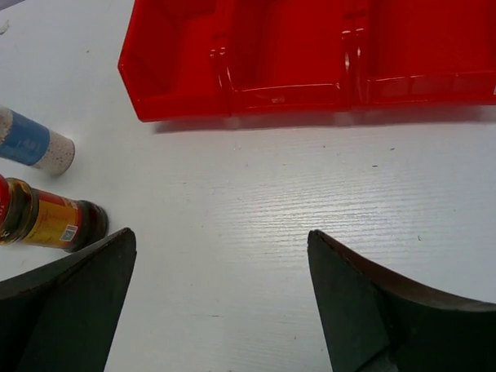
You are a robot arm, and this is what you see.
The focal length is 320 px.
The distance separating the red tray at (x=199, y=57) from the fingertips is thirty-three centimetres.
